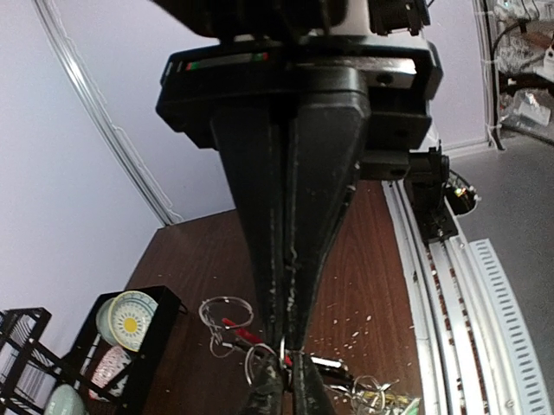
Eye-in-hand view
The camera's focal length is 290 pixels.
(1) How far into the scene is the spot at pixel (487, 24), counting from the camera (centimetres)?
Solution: 43.3 centimetres
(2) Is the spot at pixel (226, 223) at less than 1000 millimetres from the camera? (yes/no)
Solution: Yes
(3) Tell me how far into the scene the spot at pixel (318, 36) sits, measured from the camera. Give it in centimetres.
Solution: 8.3 centimetres
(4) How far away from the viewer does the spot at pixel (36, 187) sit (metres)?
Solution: 0.518 metres
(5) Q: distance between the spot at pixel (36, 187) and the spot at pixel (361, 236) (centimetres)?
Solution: 75.1 centimetres
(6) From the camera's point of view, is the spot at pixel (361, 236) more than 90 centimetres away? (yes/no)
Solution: No
